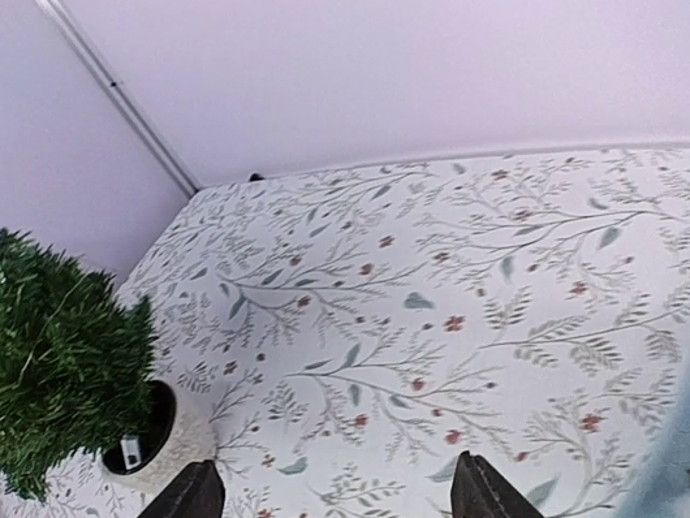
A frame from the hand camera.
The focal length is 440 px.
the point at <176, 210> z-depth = 88.4 cm
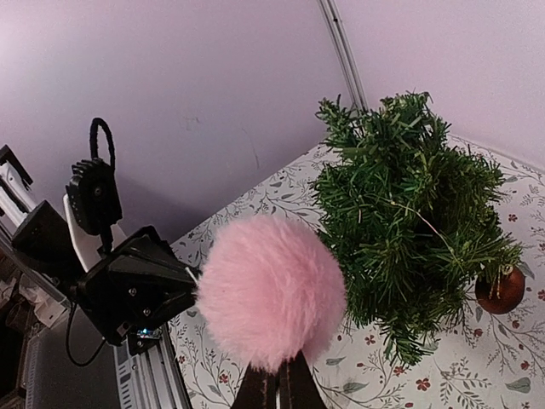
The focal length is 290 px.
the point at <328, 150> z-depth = 70.6 cm
